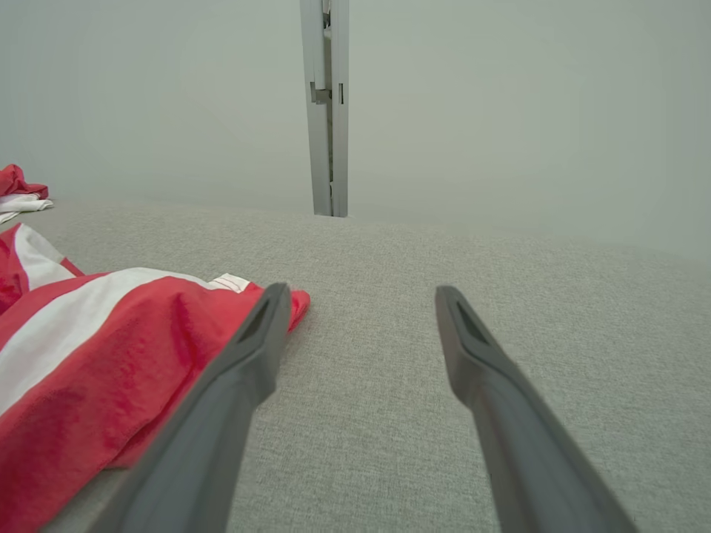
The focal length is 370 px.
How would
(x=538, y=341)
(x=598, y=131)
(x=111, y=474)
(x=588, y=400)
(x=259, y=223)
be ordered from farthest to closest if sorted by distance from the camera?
(x=598, y=131), (x=259, y=223), (x=538, y=341), (x=588, y=400), (x=111, y=474)

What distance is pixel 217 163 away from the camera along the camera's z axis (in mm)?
777

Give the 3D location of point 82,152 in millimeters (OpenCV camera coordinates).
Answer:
(-626, -261, 816)

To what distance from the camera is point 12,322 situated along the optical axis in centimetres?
19.0

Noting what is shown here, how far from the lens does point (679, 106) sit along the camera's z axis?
1.951 ft

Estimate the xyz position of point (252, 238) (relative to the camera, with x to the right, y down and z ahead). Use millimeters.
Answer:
(-115, -31, 407)

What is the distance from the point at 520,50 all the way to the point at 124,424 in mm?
713

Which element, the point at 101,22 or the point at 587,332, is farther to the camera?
the point at 101,22

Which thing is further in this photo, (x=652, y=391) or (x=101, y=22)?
(x=101, y=22)

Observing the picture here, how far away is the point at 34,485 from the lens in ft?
0.52

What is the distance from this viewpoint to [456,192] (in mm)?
729

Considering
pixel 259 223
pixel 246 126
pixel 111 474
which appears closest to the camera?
pixel 111 474

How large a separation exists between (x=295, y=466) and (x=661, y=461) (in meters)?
0.20

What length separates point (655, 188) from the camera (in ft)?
2.18

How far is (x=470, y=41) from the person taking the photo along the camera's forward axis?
60.0cm

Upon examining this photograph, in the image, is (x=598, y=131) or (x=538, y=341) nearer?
(x=538, y=341)

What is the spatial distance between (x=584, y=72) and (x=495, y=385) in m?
0.71

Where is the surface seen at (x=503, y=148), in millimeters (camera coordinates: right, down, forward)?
(273, -216, 674)

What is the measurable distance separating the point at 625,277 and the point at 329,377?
0.32 meters

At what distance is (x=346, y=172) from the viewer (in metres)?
0.75

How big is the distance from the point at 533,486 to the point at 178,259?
0.37 meters

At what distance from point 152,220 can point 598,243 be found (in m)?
0.54

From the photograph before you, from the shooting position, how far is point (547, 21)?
0.57 metres
